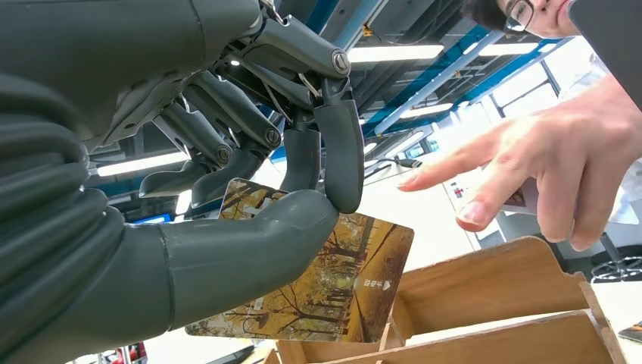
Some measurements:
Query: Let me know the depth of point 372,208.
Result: I'd estimate 462 mm.
